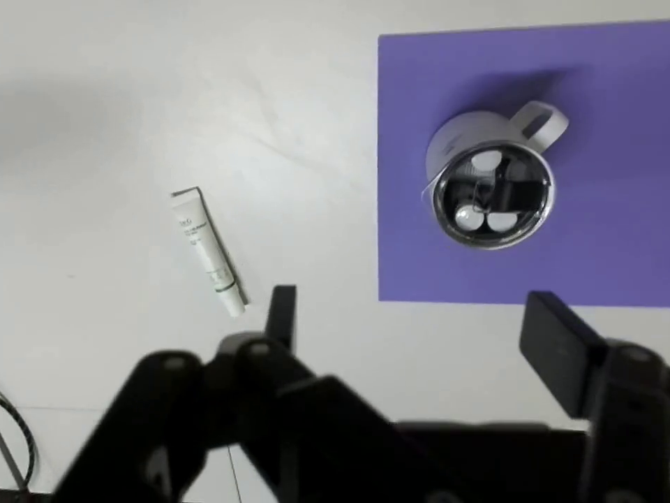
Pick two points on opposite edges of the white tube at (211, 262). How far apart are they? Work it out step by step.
Physical span ≈ 14.2 cm
Opposite edges: (183, 191), (233, 316)
Apparent span = √((233 - 183)² + (316 - 191)²) = 135 px
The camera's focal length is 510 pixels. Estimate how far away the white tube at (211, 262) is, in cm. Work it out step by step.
Distance from the camera = focal length × physical span / apparent span = 510 × 14.2 / 135 = 53.6 cm
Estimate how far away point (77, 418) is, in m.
0.683
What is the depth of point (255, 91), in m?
0.455
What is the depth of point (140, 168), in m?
0.503
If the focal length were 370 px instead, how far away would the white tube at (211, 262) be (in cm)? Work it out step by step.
Distance from the camera = focal length × physical span / apparent span = 370 × 14.2 / 135 = 38.9 cm
